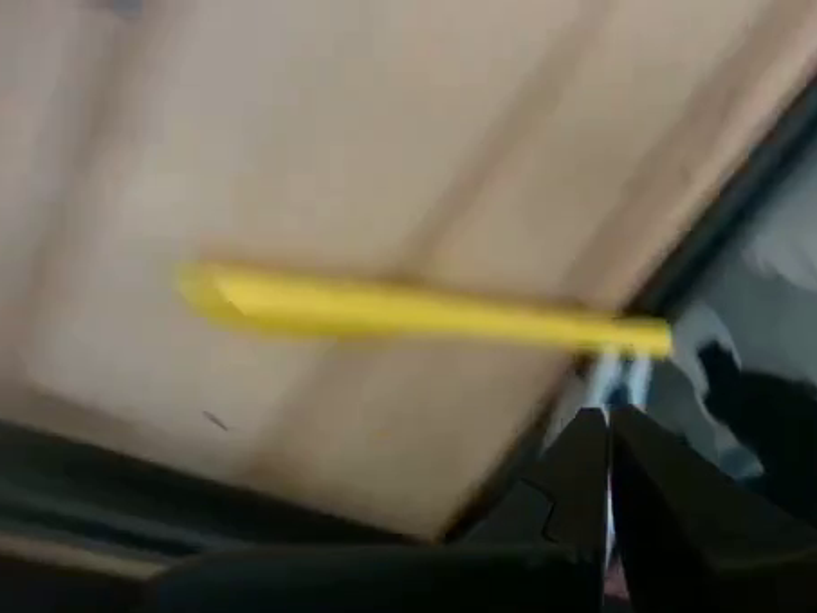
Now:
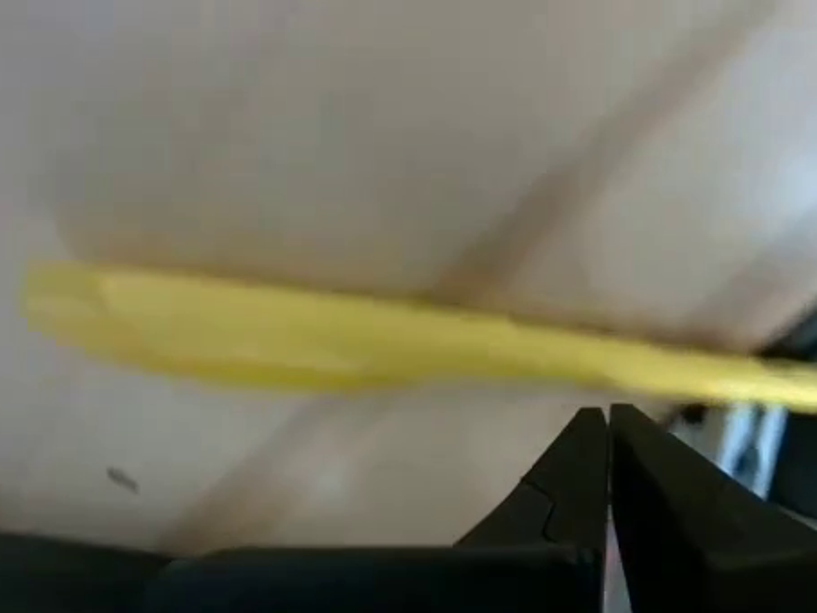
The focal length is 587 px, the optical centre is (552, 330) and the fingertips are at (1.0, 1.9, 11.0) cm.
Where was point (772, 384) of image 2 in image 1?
[637, 340]
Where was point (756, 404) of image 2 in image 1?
[625, 355]
